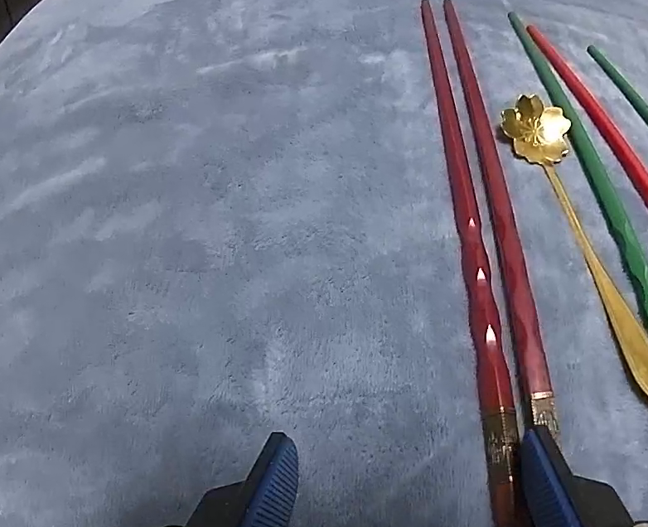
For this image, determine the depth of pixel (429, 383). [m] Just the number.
0.128
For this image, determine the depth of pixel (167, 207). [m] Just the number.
0.163
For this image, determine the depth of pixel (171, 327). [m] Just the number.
0.140
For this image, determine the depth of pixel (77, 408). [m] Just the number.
0.128
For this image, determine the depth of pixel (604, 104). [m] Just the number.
0.192
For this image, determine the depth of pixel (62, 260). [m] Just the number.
0.155
